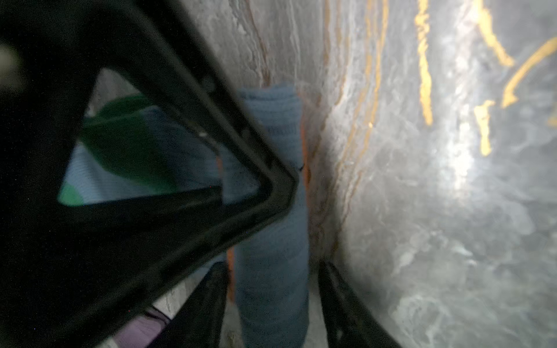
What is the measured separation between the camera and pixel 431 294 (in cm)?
7.8

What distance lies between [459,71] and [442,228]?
0.159ft

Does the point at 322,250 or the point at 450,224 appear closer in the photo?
the point at 450,224

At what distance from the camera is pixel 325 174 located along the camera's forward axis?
8.0 centimetres

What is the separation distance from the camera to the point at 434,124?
6.0 cm

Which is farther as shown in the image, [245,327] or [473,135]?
[245,327]

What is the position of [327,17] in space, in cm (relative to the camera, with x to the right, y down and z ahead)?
(1.7, -4.4, 6.2)

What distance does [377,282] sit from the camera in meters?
0.086

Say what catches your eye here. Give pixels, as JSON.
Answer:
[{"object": "orange band", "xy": [231, 271]}]

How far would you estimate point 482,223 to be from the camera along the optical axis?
6.4 centimetres

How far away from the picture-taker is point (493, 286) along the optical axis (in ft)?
0.225

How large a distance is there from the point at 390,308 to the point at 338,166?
0.067 m

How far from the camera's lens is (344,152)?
0.242 feet

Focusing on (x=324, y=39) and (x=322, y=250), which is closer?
(x=324, y=39)

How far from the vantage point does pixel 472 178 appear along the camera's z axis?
0.200ft

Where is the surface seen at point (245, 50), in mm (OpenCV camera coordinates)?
(-11, -41, 76)

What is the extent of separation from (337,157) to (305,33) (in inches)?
1.67

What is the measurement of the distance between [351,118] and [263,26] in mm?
44
